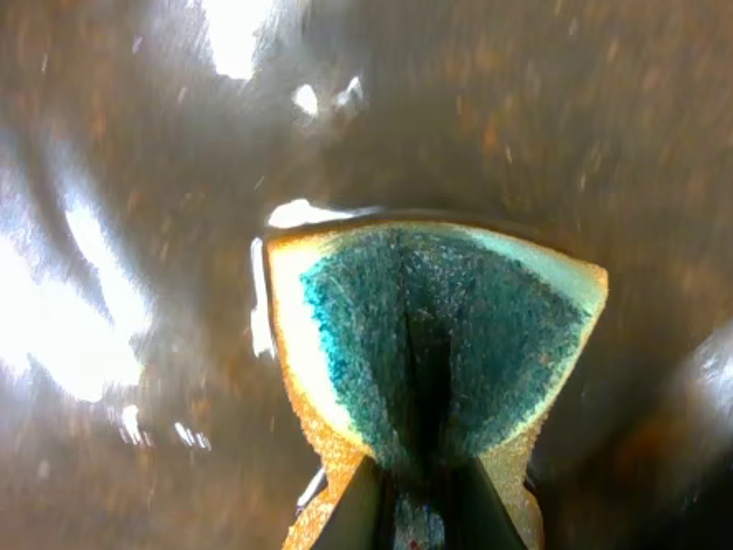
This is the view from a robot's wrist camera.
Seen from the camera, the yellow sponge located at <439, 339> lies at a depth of 8.7 cm.
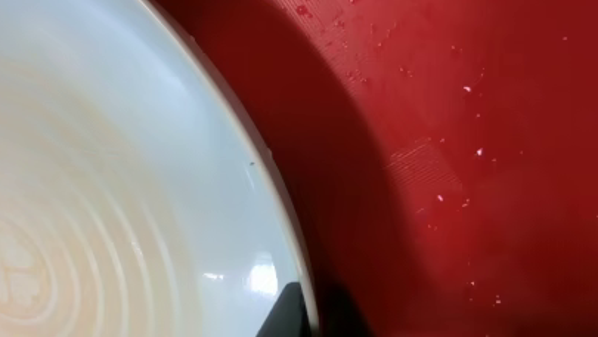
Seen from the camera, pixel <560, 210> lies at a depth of 8.0 cm.
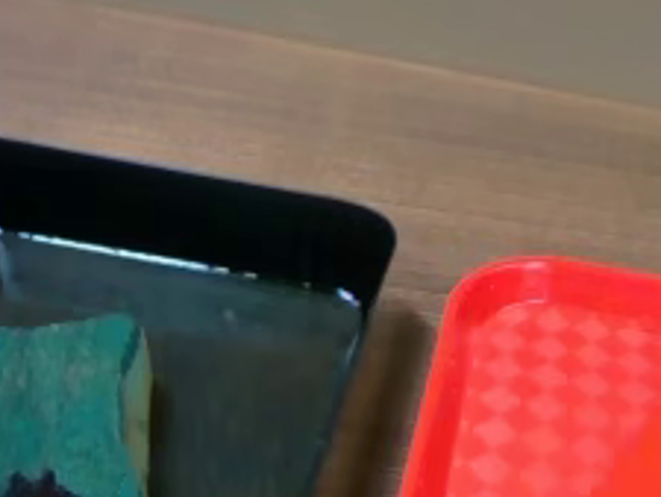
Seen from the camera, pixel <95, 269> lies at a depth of 41.0 cm.
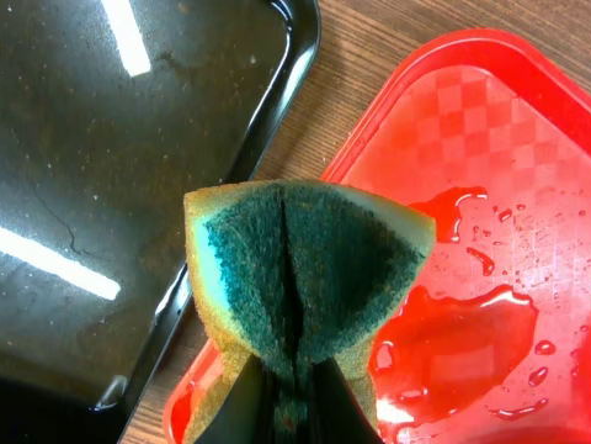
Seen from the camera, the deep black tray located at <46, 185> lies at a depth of 19.9 cm.
